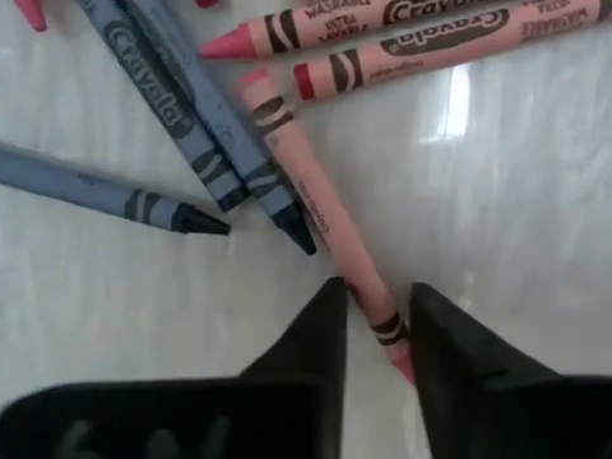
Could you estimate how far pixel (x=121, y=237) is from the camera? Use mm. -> about 108 mm
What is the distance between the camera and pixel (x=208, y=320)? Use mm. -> about 111 mm
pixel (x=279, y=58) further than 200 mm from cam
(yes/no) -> no
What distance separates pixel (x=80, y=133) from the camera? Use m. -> about 0.102 m
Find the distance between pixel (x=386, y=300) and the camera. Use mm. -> about 99 mm
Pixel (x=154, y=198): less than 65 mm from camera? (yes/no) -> no
